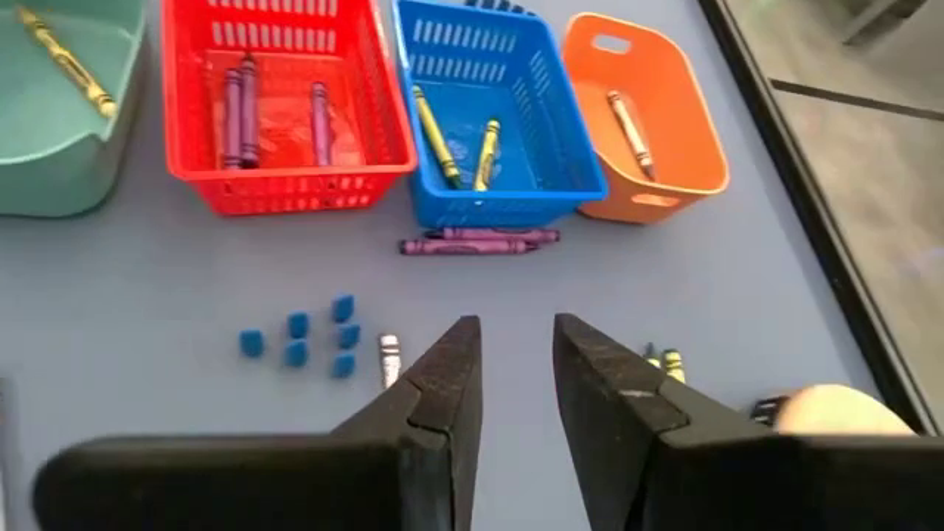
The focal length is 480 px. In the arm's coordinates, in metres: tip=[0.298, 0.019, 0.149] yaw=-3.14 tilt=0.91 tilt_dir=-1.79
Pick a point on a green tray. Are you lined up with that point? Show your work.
Green tray: at (44, 95)
Where the gripper would land if lowered vertically: (406, 450)
Gap right in the image ≈ -0.212 m
Gap up in the image ≈ 0.167 m
Image right, in the arm's axes = (cos(yaw), sin(yaw)) = (cos(-3.14), sin(-3.14)) = (-1.000, -0.002)
Image up, in the arm's axes = (-sin(yaw), cos(yaw)) = (0.002, -1.000)
Move = gap right · image right + gap up · image up = -0.212 · (-1.000, -0.002) + 0.167 · (0.002, -1.000) = (0.212, -0.167) m
Goal = tip + move = (0.298, 0.019) + (0.212, -0.167) = (0.510, -0.148) m
Length of the move = √(0.212² + (-0.167)²) = 0.270 m
Lined up (within 0.02 m)? 0.270 ≥ 0.02, so no
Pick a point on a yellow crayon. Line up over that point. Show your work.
Yellow crayon: at (490, 142)
Where the gripper would land if lowered vertically: (406, 450)
Gap right in the image ≈ 0.041 m
Gap up in the image ≈ 0.203 m
Image right, in the arm's axes = (cos(yaw), sin(yaw)) = (cos(-3.14), sin(-3.14)) = (-1.000, -0.002)
Image up, in the arm's axes = (-sin(yaw), cos(yaw)) = (0.002, -1.000)
Move = gap right · image right + gap up · image up = 0.041 · (-1.000, -0.002) + 0.203 · (0.002, -1.000) = (-0.041, -0.203) m
Goal = tip + move = (0.298, 0.019) + (-0.041, -0.203) = (0.257, -0.184) m
Length of the move = √((-0.041)² + (-0.203)²) = 0.207 m
Lined up before the move (within 0.02 m)? 0.207 ≥ 0.02, so no
